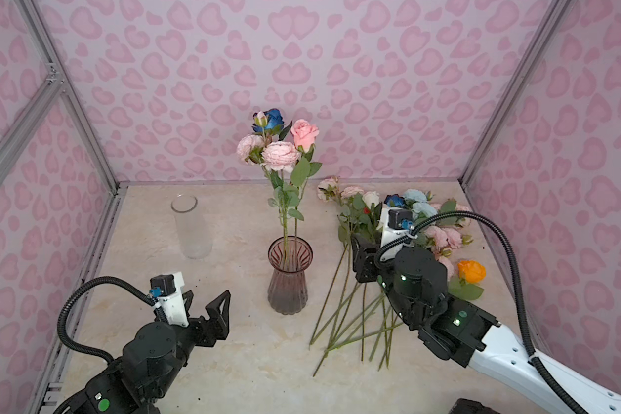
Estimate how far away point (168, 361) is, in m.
0.522
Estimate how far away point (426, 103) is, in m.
1.055
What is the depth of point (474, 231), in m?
1.100
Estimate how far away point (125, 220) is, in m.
1.150
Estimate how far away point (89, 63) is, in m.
0.953
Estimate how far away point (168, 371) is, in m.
0.537
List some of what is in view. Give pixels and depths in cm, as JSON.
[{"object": "pink peony stem in vase", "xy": [275, 156], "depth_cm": 72.0}, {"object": "pink ribbed glass vase", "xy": [290, 256], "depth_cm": 84.8}, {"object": "pink rose bud spray", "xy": [329, 188], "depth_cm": 116.7}, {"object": "aluminium frame corner post", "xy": [28, 3], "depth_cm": 81.5}, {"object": "aluminium frame post", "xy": [510, 97], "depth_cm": 100.2}, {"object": "tall clear ribbed glass vase", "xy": [186, 203], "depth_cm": 91.8}]
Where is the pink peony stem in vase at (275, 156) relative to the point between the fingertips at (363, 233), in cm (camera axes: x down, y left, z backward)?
-15.2, 17.6, 1.8
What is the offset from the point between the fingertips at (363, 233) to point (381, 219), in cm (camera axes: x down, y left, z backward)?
-3.1, -0.7, 9.6
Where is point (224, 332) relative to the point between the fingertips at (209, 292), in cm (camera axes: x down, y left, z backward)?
5.1, -3.8, 7.9
